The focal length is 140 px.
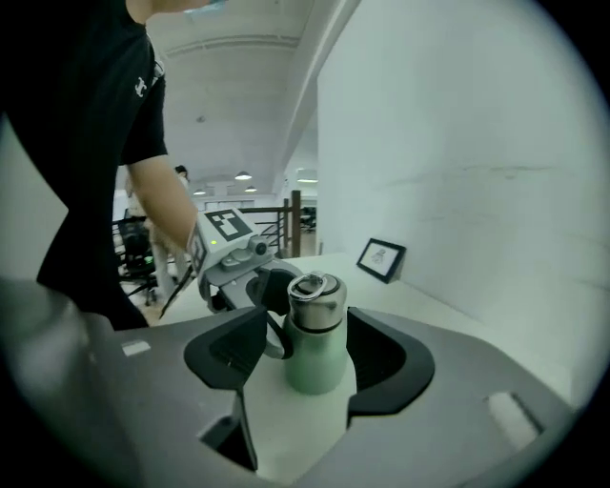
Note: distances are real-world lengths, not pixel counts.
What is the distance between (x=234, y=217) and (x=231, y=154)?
4.70 m

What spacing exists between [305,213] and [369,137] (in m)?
4.69

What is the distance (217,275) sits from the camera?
15.2 cm

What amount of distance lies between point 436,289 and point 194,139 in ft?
15.58

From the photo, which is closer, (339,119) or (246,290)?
(246,290)

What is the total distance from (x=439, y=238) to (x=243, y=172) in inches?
208.39

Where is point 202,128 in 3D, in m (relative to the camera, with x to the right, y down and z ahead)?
(-2.420, -2.605, 2.426)

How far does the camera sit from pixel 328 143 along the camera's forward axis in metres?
0.76

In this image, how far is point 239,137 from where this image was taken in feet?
10.23

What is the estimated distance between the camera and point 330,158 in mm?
758

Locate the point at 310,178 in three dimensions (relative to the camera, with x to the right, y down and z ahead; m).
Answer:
(0.137, -1.941, 4.398)

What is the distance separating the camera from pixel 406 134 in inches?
11.60

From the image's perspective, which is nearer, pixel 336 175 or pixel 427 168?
pixel 427 168

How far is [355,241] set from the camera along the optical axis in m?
0.59

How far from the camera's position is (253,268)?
183 millimetres

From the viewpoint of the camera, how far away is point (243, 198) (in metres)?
4.99

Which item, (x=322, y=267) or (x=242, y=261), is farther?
(x=322, y=267)
